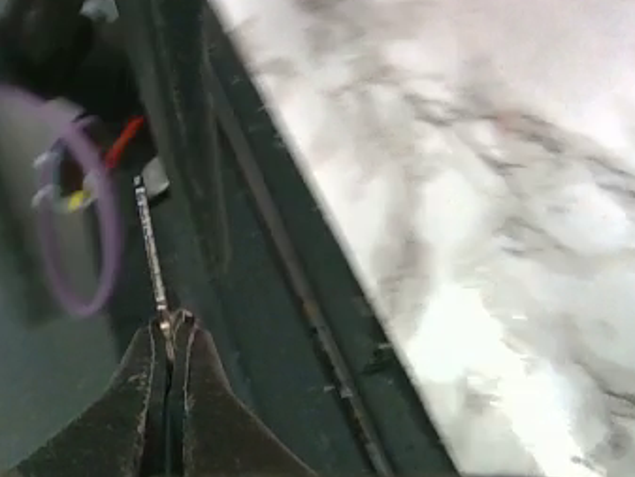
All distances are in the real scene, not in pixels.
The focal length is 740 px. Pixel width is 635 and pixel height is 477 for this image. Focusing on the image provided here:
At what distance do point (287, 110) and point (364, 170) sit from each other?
0.243ft

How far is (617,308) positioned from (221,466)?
0.236 metres

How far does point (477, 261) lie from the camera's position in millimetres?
324

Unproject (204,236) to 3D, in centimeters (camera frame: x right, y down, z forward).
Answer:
(-2.0, 0.0, 12.8)

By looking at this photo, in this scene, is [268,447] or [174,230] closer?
[268,447]

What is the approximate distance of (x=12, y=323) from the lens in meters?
0.530

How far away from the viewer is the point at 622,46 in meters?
0.317

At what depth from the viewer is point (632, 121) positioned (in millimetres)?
304

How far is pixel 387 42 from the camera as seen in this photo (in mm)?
395

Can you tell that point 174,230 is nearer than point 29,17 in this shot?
No

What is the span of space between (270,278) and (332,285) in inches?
1.61

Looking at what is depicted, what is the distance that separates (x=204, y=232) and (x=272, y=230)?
275 millimetres

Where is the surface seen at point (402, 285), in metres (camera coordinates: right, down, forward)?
(0.037, 0.021, 0.341)

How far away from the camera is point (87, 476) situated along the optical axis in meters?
0.074

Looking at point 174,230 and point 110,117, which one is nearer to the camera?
point 174,230

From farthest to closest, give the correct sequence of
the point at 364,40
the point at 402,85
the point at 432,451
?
the point at 364,40 → the point at 402,85 → the point at 432,451

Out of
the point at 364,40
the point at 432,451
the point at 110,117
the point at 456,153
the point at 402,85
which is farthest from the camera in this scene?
the point at 110,117

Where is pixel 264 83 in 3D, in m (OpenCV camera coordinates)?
(-0.032, -0.092, 0.444)

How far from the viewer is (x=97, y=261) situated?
0.483 meters

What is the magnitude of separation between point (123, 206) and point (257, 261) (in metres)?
0.129

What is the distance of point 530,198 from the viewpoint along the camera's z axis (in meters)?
0.319

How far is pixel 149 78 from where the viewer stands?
11.4 cm
